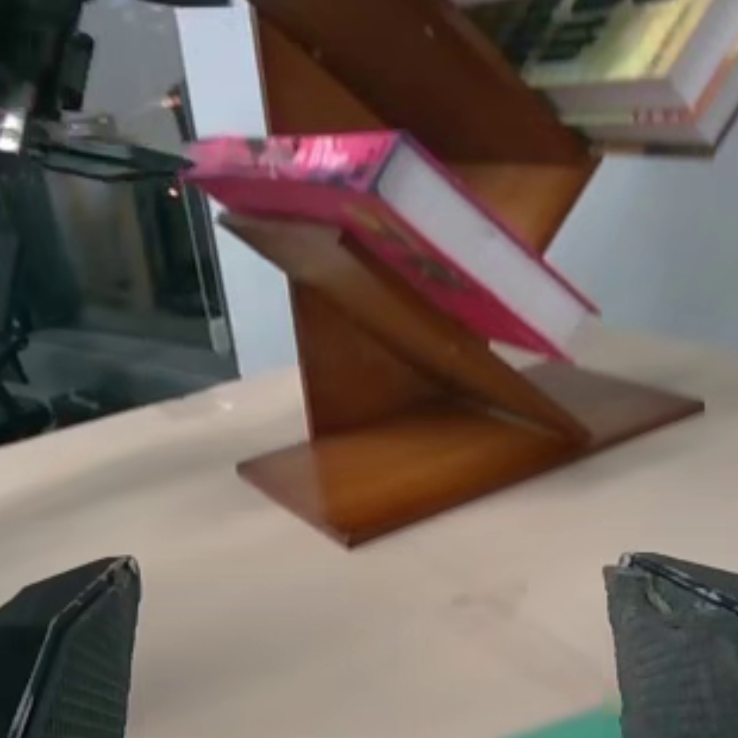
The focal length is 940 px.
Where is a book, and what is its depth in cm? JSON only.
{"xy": [370, 184], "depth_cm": 42.6}
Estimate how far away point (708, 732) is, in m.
0.078
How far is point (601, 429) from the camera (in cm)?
59.6
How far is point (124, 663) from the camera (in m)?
0.098
